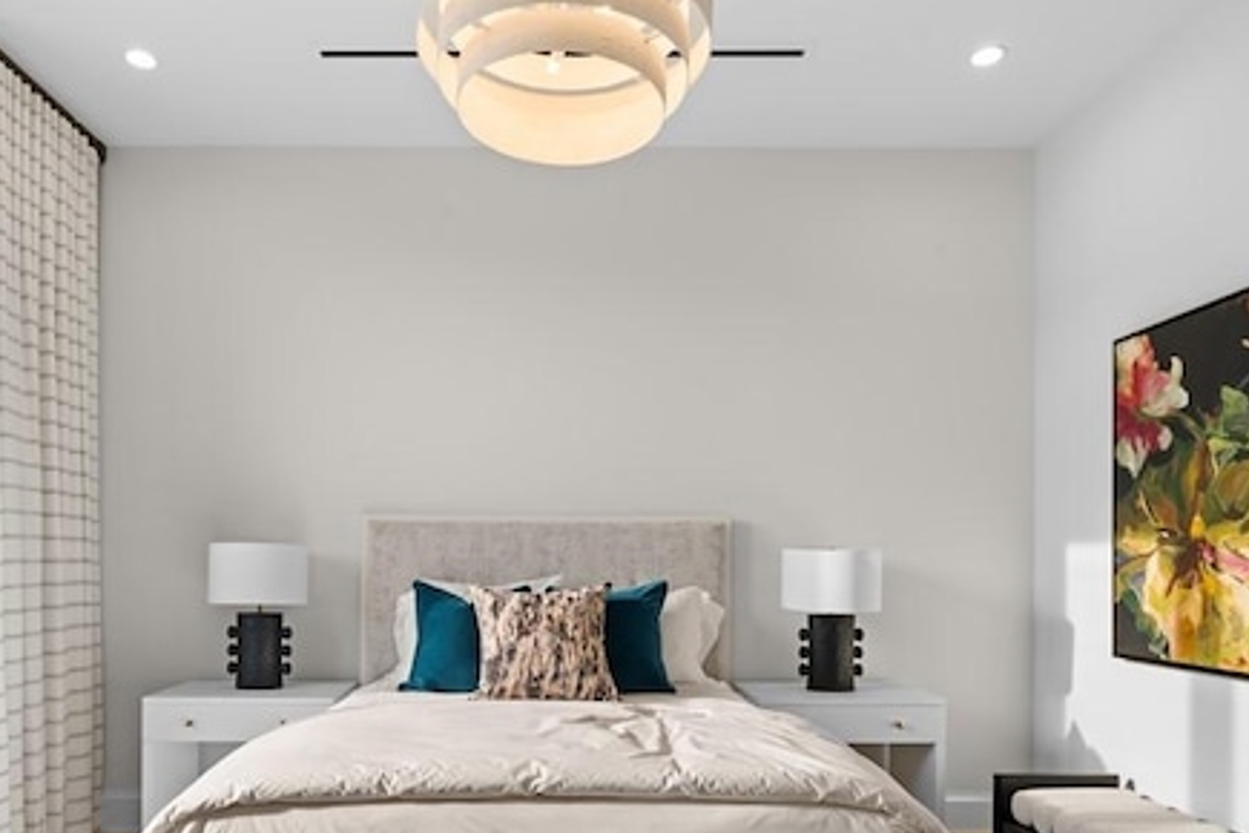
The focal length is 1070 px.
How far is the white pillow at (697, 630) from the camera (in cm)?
387.7
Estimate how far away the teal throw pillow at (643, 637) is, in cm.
353.9
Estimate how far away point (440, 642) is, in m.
3.50
